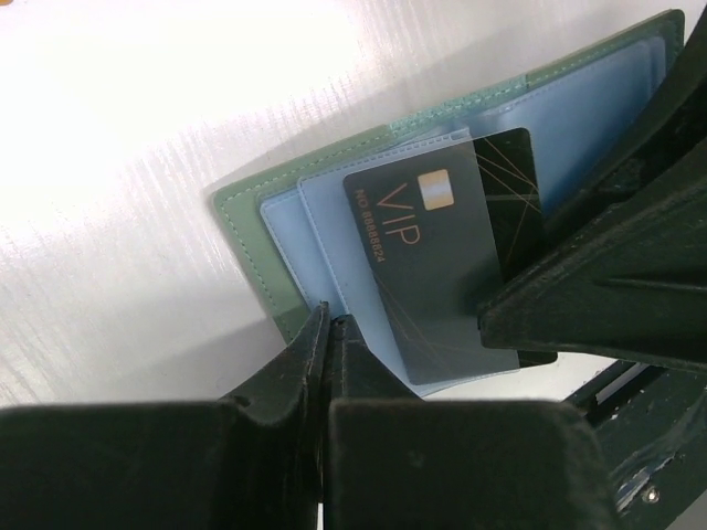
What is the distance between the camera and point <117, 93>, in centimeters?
12 cm
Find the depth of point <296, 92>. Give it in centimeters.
14 cm
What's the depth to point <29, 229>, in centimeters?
12 cm
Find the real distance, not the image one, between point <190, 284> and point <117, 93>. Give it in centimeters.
6 cm
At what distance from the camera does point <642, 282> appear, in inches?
4 in
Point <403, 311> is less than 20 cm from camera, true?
yes
